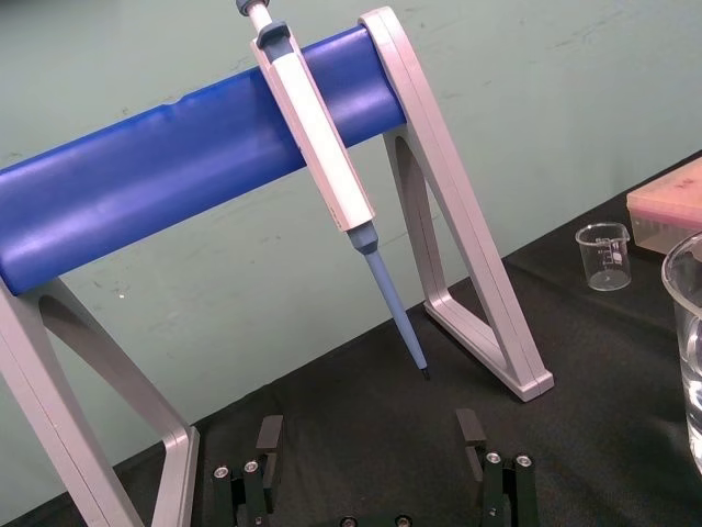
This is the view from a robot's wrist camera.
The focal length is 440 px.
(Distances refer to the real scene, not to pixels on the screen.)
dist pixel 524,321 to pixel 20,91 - 63 cm
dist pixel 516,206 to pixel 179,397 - 66 cm
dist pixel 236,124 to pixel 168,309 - 46 cm
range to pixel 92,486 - 25 cm
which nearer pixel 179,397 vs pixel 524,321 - pixel 524,321
